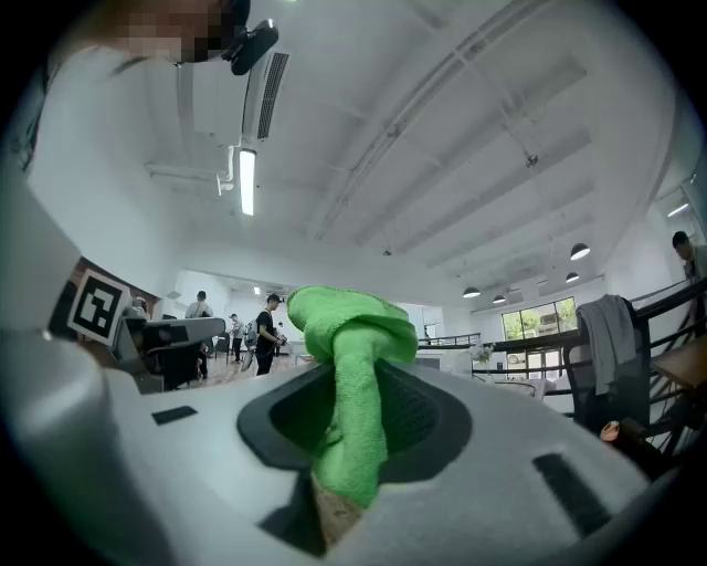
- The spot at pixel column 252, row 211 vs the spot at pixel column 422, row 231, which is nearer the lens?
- The spot at pixel column 252, row 211
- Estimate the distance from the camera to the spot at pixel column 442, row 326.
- 18.4 ft
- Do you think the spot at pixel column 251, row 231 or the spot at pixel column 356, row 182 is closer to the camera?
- The spot at pixel column 356, row 182
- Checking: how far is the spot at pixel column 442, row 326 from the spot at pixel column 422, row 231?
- 12.0 ft
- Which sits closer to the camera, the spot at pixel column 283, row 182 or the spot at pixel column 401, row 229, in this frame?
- The spot at pixel column 283, row 182
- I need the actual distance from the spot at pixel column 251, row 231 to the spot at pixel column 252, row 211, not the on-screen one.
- 4.6 ft
